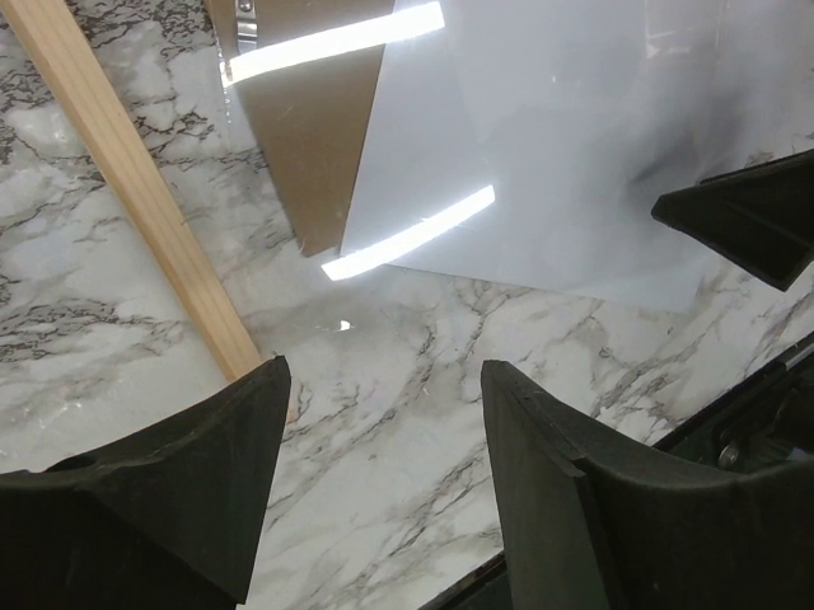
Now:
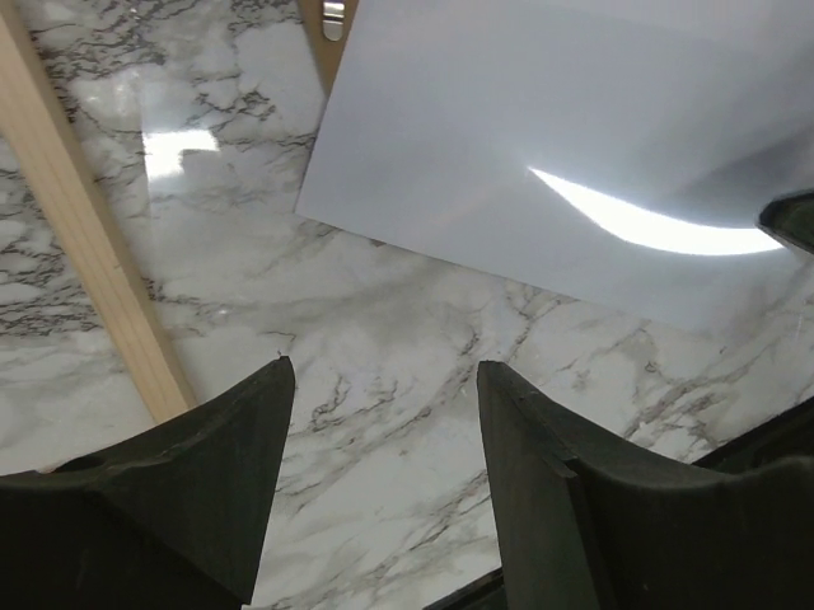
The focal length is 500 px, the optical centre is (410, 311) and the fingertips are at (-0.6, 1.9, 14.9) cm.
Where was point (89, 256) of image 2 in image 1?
[38, 282]
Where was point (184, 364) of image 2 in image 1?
[143, 385]
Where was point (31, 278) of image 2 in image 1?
out of view
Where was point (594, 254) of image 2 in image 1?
[538, 247]
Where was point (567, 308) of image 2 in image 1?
[517, 301]
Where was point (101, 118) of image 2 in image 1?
[39, 146]
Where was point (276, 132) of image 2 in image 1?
[216, 150]
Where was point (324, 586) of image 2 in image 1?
[307, 601]
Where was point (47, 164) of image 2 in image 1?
out of view
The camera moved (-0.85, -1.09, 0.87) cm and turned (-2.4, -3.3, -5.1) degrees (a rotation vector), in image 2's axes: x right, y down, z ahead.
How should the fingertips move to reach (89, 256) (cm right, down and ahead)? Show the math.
In image 1: (38, 282)
Lens distortion: small
Corrected for the turn = (38, 282) rotated by (2.4, 3.3, 5.1) degrees = (84, 232)
Parallax in y = 232 - 256 = -24 px
Pixels from centre = 232 - 311 = -79 px
Depth = (focal length * move down - pixels from centre * move ahead) / parallax = (500 * (-1.09) - (-79) * 0.87) / (-24) = (-545 - (-68.73)) / (-24) = -476.27 / (-24) = 19.8 cm
Right of the camera ≈ -12.9 cm
Down from the camera ≈ -2.2 cm
Offset = (right, down, depth) - fingertips = (-12.9, -2.2, 19.8) - (-0.6, 1.9, 14.9) = (-12.3, -4.1, 4.9) cm
Between the fingers? no
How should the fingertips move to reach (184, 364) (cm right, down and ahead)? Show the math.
In image 1: (143, 385)
Lens distortion: small
Corrected for the turn = (143, 385) rotated by (2.4, 3.3, 5.1) degrees = (176, 340)
Parallax in y = 340 - 364 = -24 px
Pixels from centre = 340 - 311 = 29 px
Depth = (focal length * move down - pixels from centre * move ahead) / parallax = (500 * (-1.09) - 29 * 0.87) / (-24) = (-545 - 25.23) / (-24) = -570.23 / (-24) = 23.8 cm
Right of the camera = (x - centre x) * depth / focal length = (184 - 410) * 23.8 / 500 = -10.8 cm
Down from the camera = (y - centre y) * depth / focal length = (364 - 311) * 23.8 / 500 = 2.5 cm
Offset = (right, down, depth) - fingertips = (-10.8, 2.5, 23.8) - (-0.6, 1.9, 14.9) = (-10.2, 0.6, 8.9) cm
Between the fingers? no
